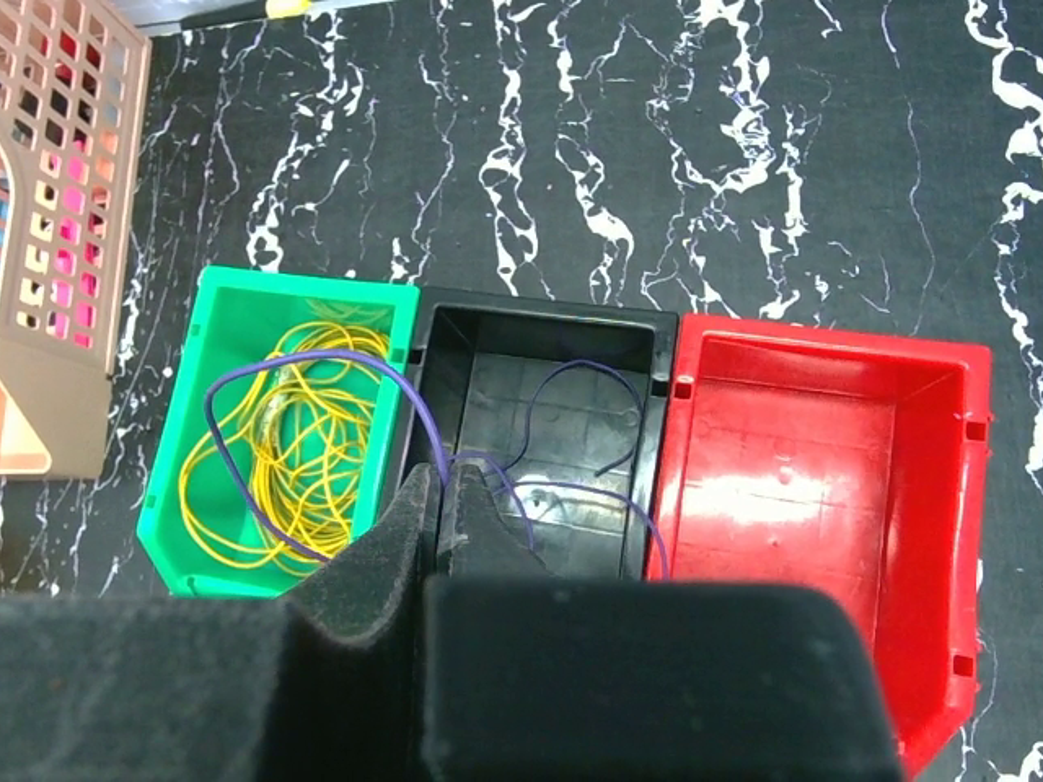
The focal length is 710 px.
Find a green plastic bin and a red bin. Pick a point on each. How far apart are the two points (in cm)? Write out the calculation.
Green plastic bin: at (253, 305), depth: about 37.1 cm
Red bin: at (828, 422), depth: about 35.4 cm
Difference across the image: about 30.1 cm
Depth difference = 37.1 - 35.4 = 1.7 cm
Straight-line distance = sqrt(difference across the image^2 + depth difference^2) = sqrt(30.1^2 + 1.7^2) = 30.1 cm
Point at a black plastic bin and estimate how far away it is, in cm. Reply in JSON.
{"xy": [492, 341], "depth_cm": 37.6}
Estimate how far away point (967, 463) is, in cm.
27.0
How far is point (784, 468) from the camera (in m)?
0.355
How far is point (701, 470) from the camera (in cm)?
36.4
